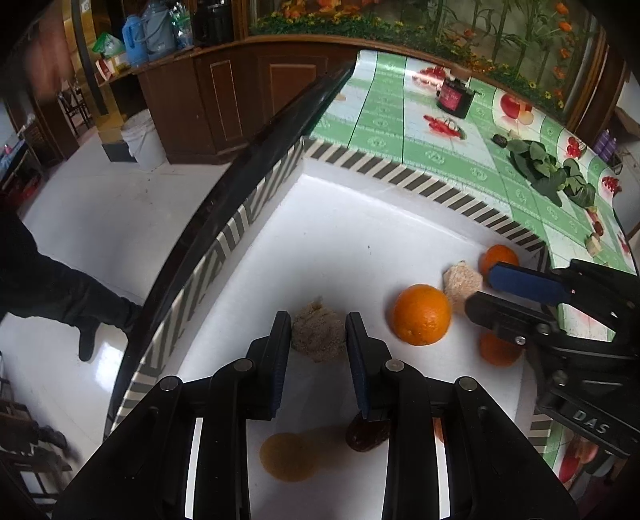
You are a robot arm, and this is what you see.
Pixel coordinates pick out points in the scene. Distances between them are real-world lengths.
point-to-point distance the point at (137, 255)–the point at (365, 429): 129.6 cm
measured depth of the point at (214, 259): 12.0 cm
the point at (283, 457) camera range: 8.3 cm
